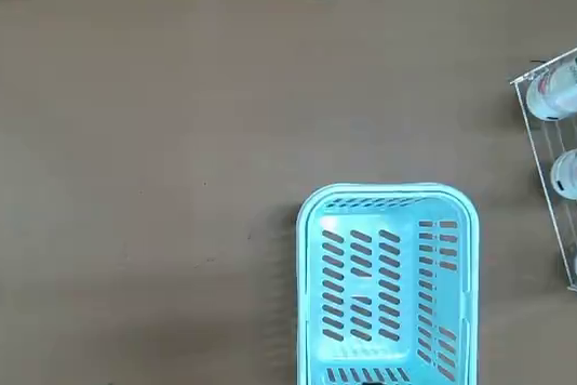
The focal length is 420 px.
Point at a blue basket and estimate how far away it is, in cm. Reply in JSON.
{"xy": [389, 256], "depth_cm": 61.1}
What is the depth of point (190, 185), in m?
0.617
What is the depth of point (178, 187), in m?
0.617
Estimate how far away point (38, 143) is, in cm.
61.9
